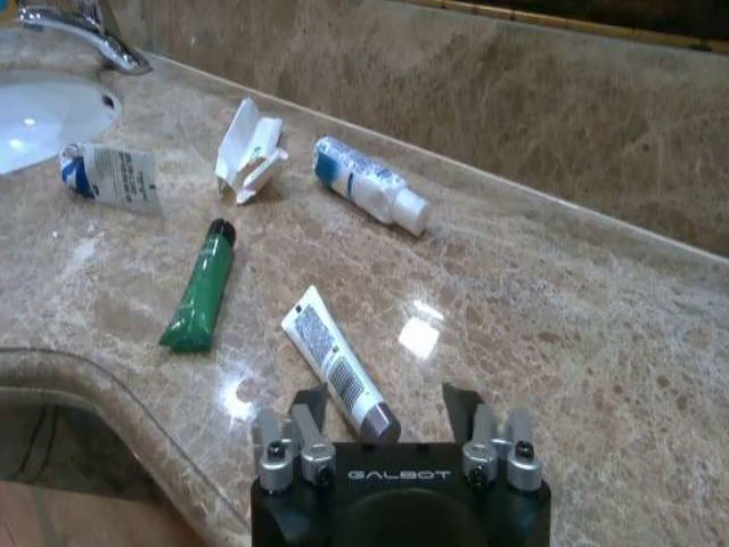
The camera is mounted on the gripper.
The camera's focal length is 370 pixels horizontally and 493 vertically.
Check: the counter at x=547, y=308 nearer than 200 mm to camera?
No

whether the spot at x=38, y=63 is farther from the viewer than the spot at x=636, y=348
Yes

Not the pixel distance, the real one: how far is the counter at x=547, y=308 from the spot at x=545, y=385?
Around 64 mm

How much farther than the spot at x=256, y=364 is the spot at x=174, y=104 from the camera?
Around 315 mm

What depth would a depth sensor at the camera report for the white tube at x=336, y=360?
Around 243 mm

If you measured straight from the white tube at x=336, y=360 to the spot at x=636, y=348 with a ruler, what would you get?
Around 223 mm

